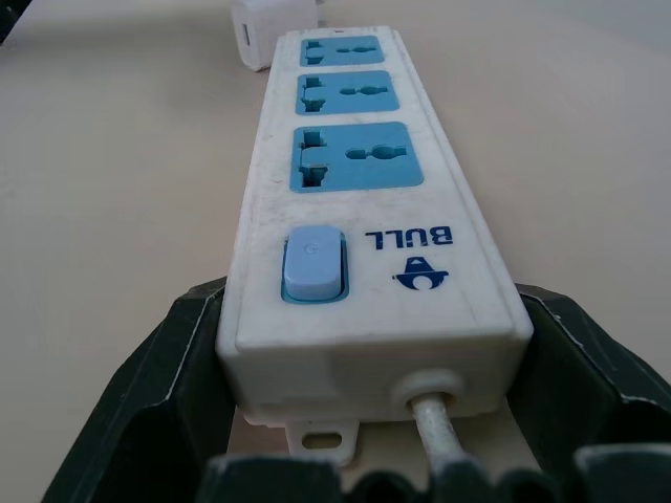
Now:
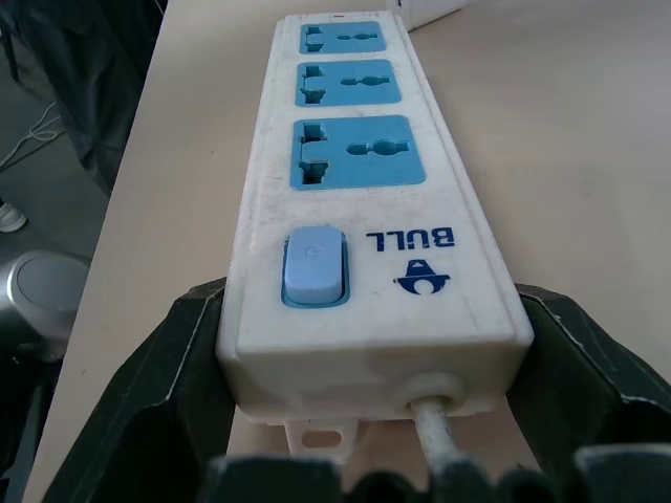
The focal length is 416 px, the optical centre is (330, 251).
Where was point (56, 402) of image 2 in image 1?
out of view
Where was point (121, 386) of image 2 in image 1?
on the gripper
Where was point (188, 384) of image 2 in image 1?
on the gripper
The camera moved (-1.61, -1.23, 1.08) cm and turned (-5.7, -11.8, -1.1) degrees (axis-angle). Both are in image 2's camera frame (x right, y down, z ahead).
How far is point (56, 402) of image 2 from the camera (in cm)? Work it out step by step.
Same point in image 1: out of view, so can't triangulate
Depth: about 11.9 cm
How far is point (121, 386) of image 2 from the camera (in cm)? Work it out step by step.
Same point in image 1: it moves with the camera, so can't triangulate
Depth: about 6.1 cm
